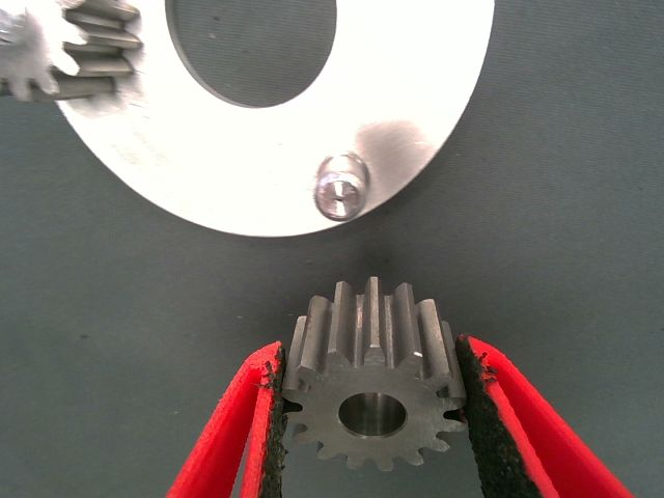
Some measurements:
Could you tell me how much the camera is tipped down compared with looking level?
~66 degrees.
